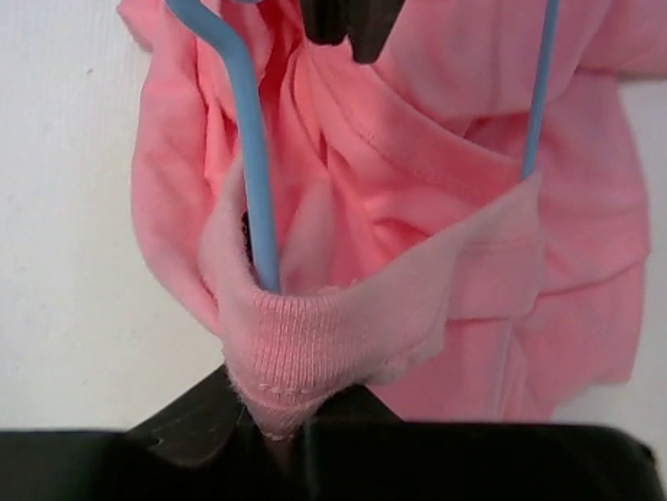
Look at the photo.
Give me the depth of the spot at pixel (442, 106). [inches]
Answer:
9.4 in
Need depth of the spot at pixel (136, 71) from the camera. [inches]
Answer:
12.0 in
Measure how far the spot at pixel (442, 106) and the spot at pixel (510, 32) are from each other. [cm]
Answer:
4.1 cm
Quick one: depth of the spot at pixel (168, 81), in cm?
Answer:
25.3 cm
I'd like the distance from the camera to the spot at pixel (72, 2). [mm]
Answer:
313 mm
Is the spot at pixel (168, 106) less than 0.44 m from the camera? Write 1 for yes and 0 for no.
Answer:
1
